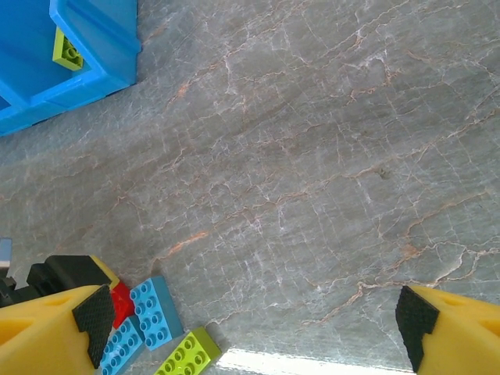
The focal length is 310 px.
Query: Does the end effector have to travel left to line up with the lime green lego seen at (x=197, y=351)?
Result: Yes.
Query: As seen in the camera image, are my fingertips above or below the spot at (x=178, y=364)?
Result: Above.
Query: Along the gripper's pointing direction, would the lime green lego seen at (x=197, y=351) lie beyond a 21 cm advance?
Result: No.
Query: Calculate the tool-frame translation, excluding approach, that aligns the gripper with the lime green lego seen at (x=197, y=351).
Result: 5.1 cm to the left, 18.5 cm down.
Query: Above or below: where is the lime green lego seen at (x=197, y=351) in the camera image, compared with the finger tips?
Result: Below.
